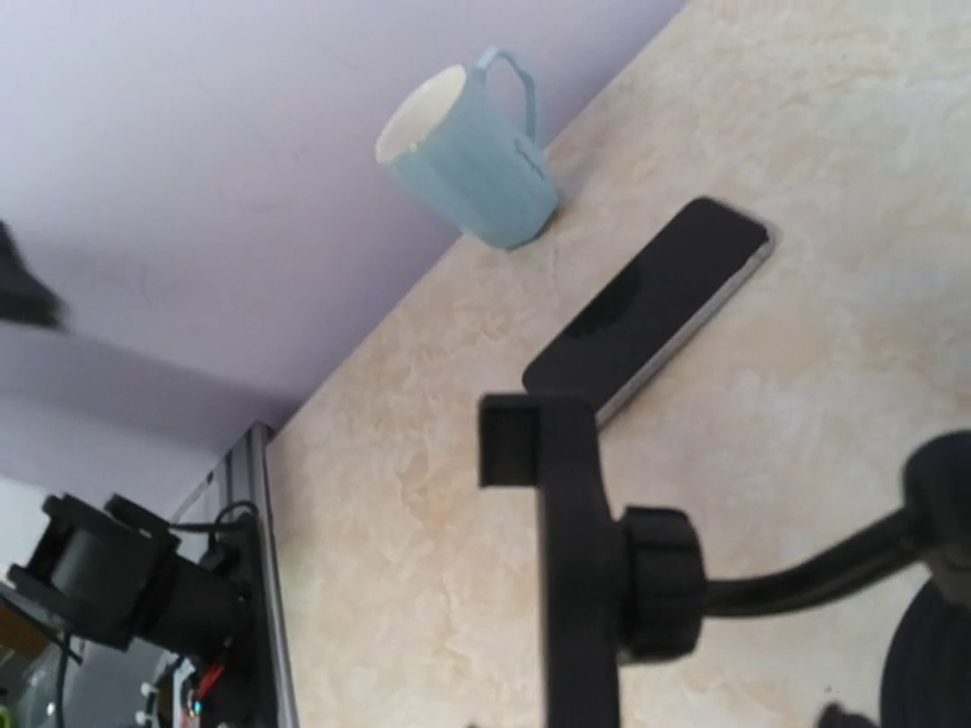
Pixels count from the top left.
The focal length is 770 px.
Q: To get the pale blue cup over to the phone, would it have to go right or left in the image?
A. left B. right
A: B
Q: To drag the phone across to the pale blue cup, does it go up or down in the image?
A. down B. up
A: B
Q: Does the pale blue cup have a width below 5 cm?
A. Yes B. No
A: B
